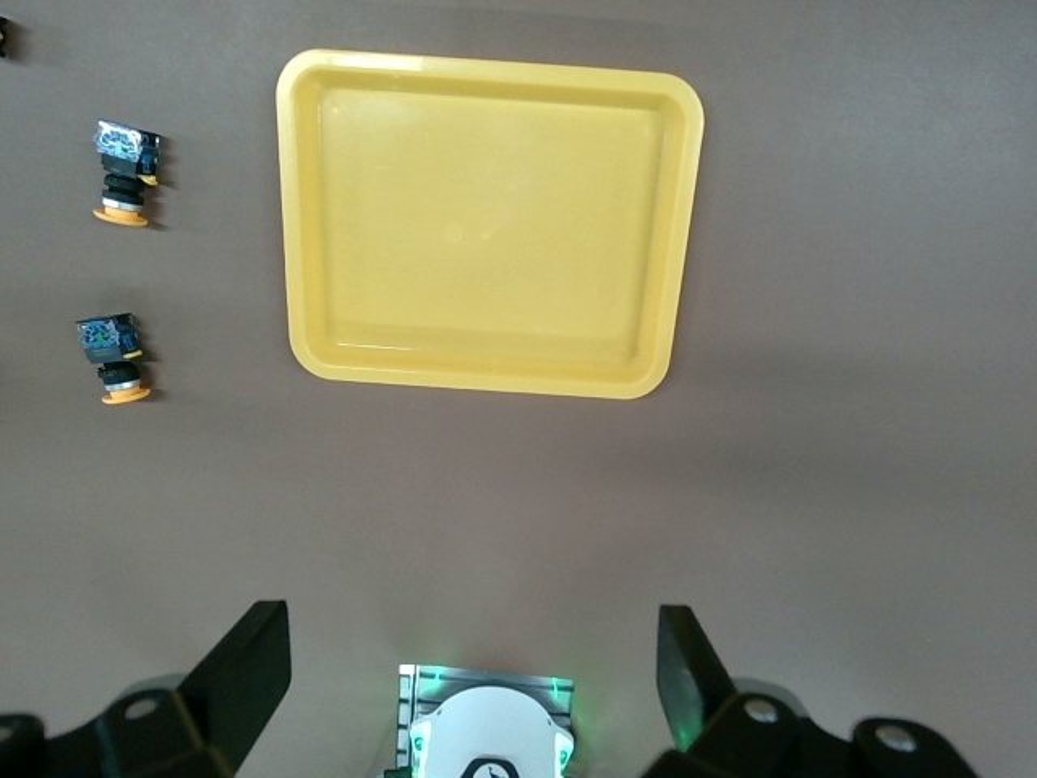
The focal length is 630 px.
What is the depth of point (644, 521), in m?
0.631
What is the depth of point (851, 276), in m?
0.549
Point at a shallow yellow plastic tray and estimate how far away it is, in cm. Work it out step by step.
Location: (488, 214)
Edges: (284, 211), (686, 238)
Size in pixels = sqrt((686 - 284)**2 + (238 - 211)**2) = 403 px
Actual size ~ 33.4 cm
Depth = focal length * actual size / size in pixels = 630 * 33.4 / 403 = 52.2 cm
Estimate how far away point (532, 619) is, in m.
0.672
